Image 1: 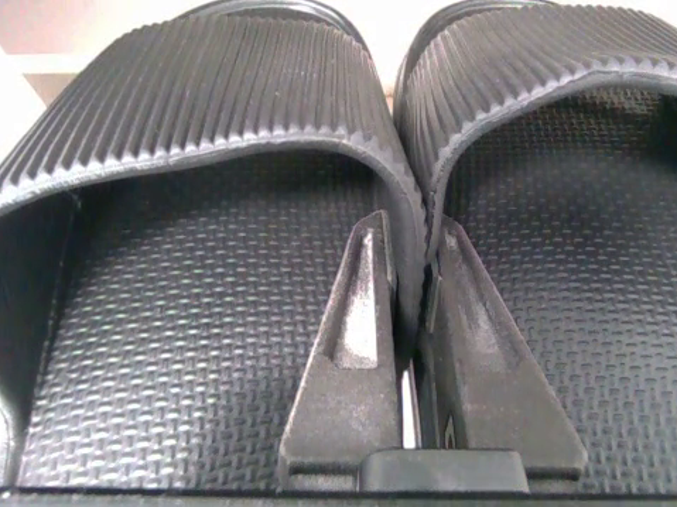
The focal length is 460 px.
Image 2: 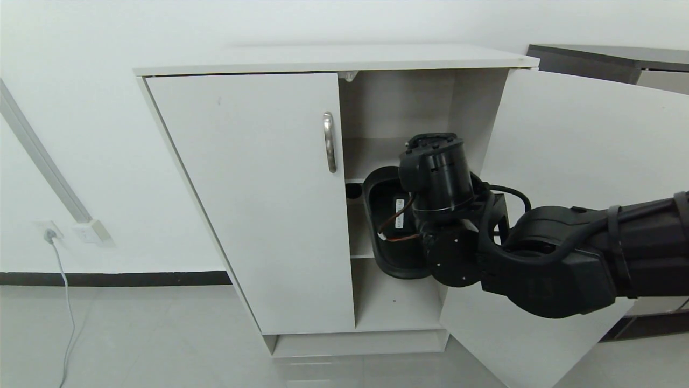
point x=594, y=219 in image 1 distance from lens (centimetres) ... 20.3
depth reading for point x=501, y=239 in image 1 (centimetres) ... 20.0
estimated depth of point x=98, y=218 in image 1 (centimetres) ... 20.8
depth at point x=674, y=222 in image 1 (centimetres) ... 20.0
